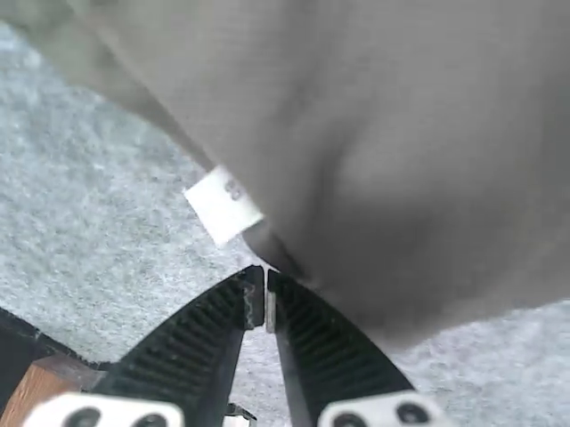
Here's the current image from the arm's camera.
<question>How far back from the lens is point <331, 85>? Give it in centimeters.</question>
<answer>11.6cm</answer>
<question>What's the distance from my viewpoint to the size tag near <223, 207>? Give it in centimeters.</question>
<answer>14.6cm</answer>
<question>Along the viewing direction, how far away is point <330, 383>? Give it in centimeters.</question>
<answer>8.5cm</answer>
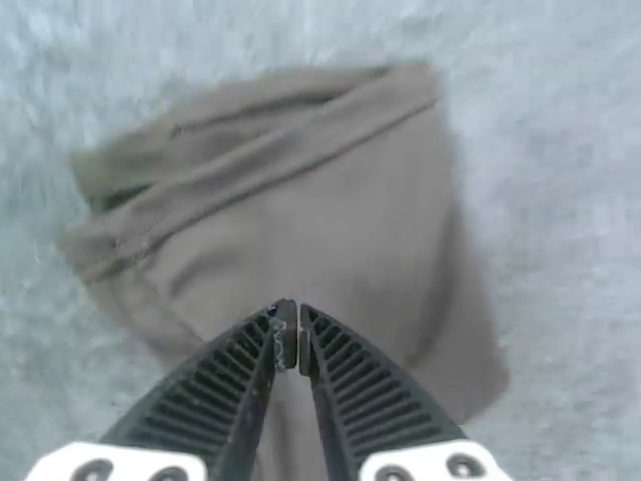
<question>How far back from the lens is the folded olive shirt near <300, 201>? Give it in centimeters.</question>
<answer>20.6cm</answer>
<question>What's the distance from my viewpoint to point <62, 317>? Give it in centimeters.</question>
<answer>20.9cm</answer>
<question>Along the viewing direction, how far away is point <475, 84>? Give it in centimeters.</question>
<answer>21.3cm</answer>
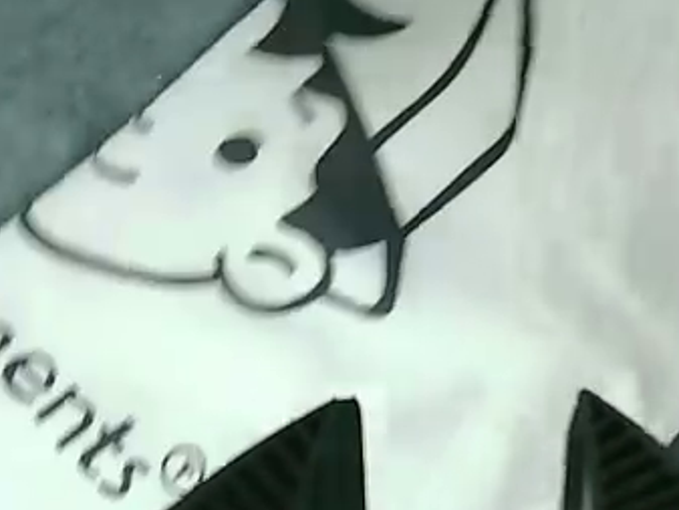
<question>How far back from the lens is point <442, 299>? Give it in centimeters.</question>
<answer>20.3cm</answer>
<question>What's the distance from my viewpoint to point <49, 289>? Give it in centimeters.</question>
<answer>20.9cm</answer>
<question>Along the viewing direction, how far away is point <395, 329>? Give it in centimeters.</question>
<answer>20.4cm</answer>
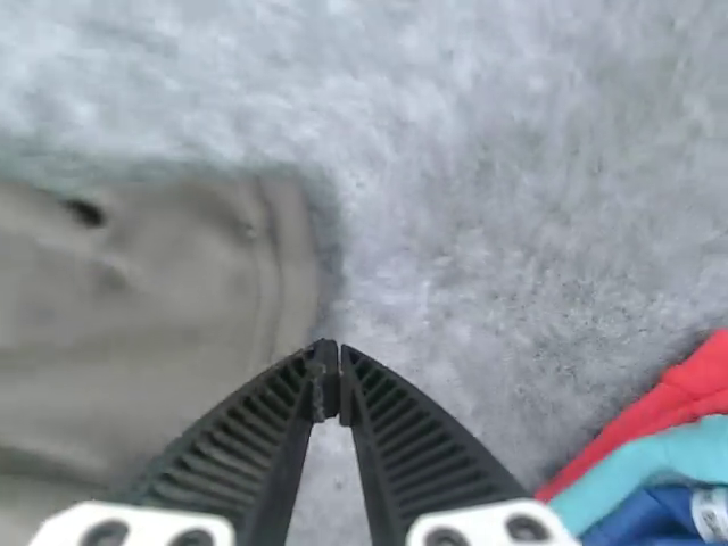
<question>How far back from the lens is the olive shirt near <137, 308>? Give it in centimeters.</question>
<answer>17.3cm</answer>
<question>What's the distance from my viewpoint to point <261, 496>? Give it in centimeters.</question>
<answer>8.2cm</answer>
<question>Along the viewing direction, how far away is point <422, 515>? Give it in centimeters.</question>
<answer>8.0cm</answer>
